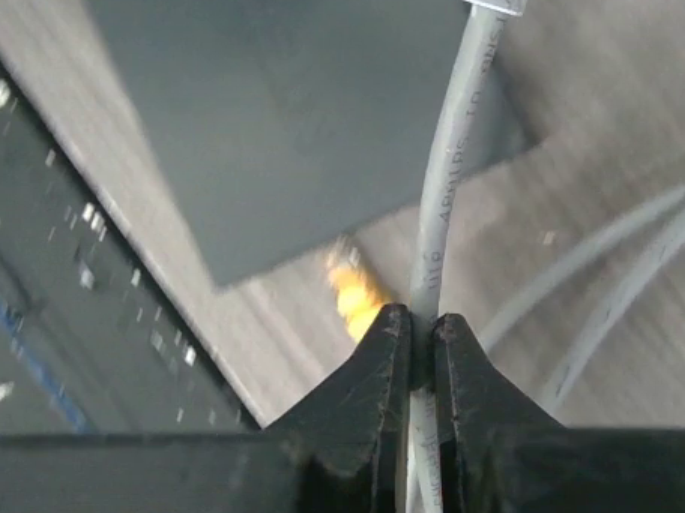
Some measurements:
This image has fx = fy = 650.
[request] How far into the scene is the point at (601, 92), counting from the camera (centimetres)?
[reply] 16.7
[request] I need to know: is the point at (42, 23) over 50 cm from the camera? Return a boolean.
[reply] False
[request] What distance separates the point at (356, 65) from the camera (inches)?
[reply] 6.6
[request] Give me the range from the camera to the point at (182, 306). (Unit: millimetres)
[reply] 232
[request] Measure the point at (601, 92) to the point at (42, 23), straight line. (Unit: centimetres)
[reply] 18.7
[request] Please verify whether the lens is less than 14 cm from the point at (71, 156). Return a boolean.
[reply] False
